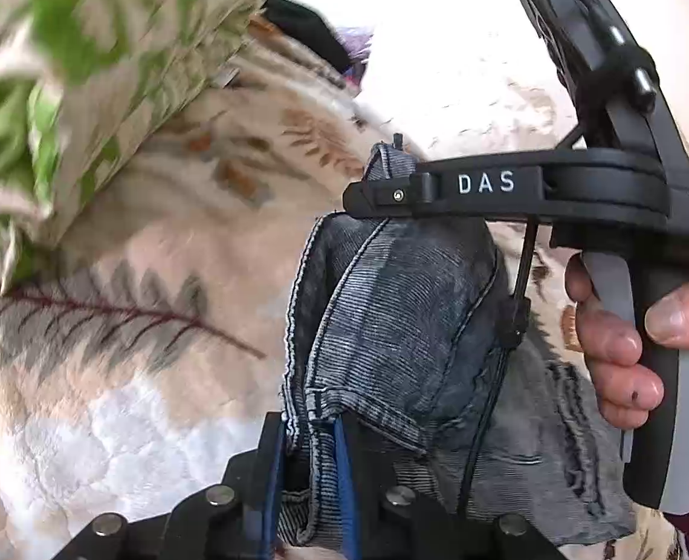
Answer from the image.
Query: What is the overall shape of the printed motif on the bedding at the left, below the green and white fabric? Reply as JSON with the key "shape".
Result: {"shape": "leaf"}
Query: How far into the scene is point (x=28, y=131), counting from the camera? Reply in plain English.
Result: It's roughly 71 mm from the lens.
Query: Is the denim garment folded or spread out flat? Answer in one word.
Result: Folded
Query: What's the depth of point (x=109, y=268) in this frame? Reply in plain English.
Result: I'd estimate 156 mm.
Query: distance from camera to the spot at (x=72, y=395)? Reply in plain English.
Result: The spot at (x=72, y=395) sits about 113 mm away.
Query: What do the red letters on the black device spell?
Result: The letters are white; they spell DAS.
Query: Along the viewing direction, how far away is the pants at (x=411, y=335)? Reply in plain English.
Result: The camera is 143 mm from the pants at (x=411, y=335).
